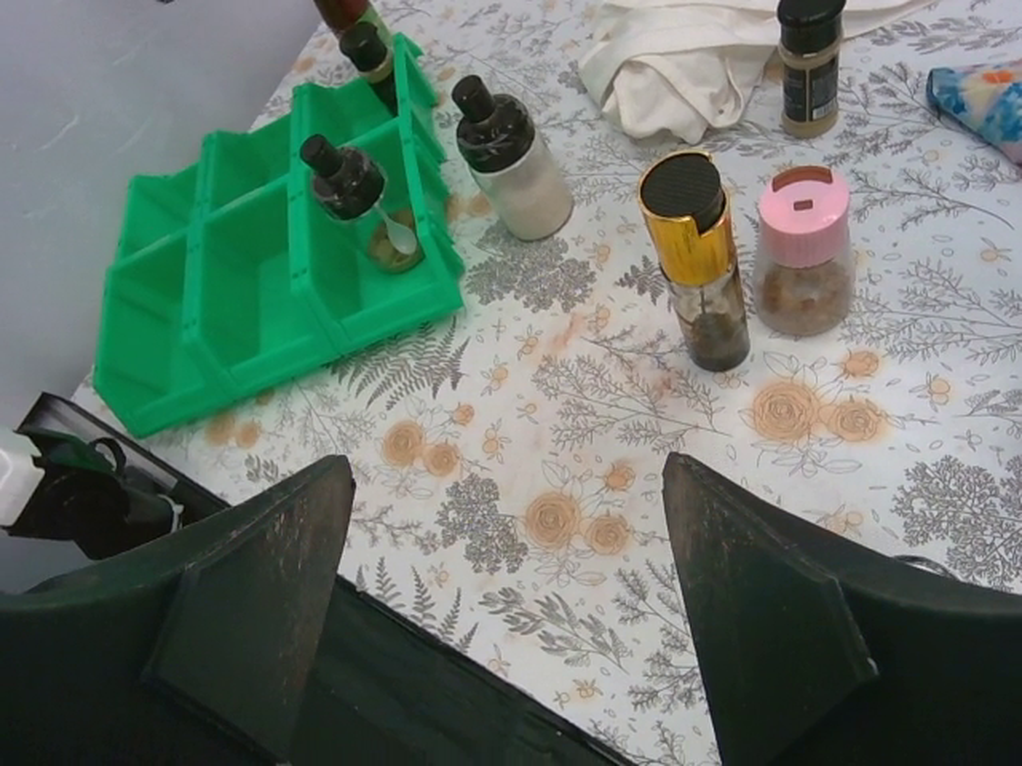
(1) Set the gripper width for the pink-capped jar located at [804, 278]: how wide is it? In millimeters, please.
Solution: Around 52 mm, I'd say.
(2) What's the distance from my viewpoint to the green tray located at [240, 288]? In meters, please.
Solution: 0.63 m or so.
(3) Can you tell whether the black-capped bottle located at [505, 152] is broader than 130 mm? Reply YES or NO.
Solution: NO
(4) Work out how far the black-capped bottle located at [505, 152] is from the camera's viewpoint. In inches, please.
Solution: Approximately 18 in.
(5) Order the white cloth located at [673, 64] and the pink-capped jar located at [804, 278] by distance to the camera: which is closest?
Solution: It looks like the pink-capped jar is nearer.
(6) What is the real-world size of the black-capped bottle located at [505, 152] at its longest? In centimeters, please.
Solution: I'd guess 14 cm.
